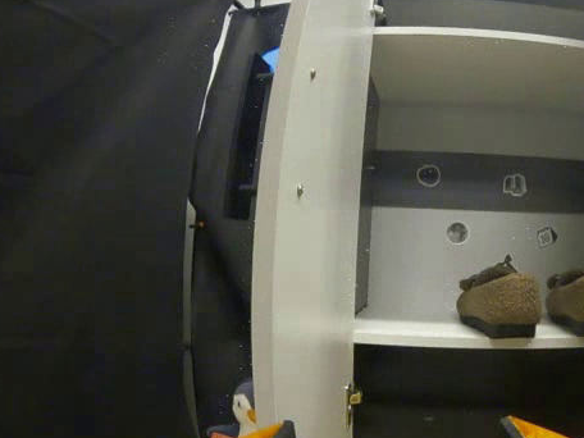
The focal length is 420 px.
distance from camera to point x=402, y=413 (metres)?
0.604 metres
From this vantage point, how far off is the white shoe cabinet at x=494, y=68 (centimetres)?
55.2 centimetres
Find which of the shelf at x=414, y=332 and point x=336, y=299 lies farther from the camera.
the shelf at x=414, y=332
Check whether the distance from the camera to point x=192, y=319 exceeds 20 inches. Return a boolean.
true
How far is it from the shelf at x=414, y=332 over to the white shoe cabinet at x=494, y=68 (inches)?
18.7 inches
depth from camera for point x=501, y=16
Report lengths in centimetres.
59.8 centimetres
